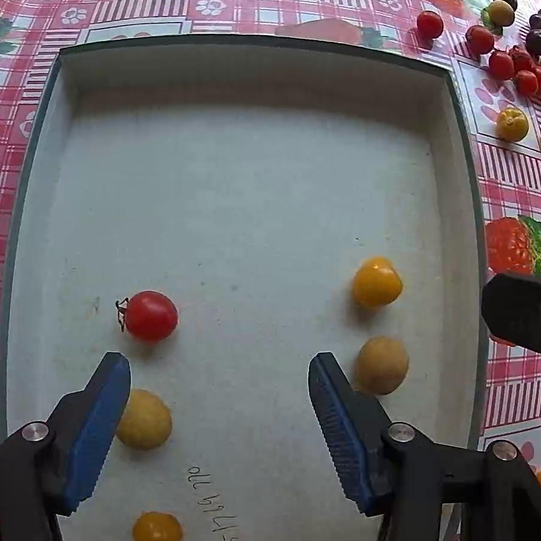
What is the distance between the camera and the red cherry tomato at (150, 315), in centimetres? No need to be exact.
15 centimetres

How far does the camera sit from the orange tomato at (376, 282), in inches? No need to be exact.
6 inches

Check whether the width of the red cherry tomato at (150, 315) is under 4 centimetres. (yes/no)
yes

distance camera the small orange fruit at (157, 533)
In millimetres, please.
132 millimetres

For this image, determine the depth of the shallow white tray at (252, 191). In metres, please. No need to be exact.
0.17 metres

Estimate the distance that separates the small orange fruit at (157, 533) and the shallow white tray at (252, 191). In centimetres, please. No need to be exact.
17 centimetres

